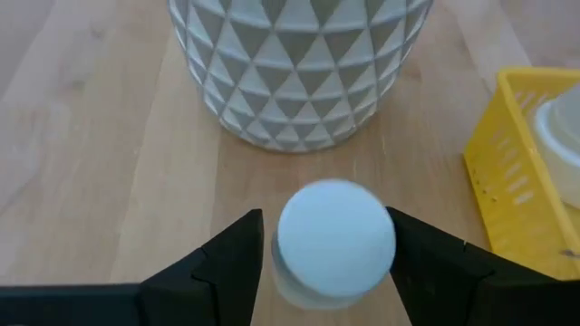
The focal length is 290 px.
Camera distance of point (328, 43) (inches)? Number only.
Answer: 4.2
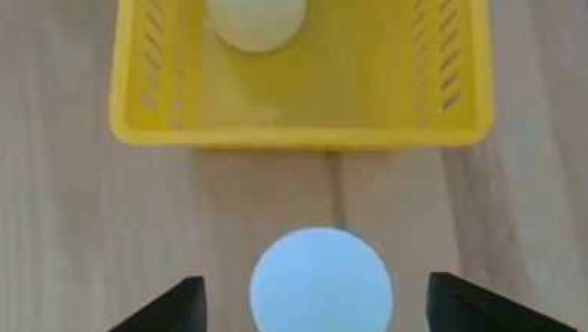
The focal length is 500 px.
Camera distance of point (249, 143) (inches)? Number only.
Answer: 5.9
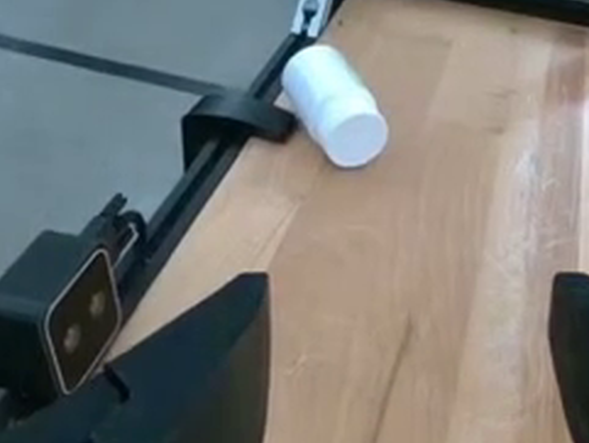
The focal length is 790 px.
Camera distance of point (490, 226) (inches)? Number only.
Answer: 15.8
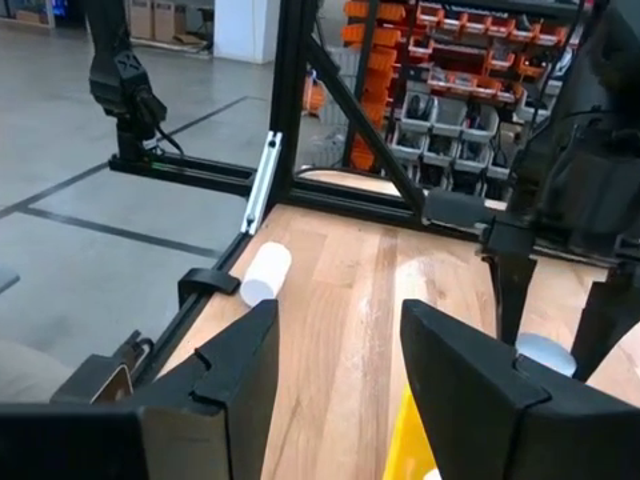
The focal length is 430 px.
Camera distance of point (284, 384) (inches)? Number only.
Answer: 13.8
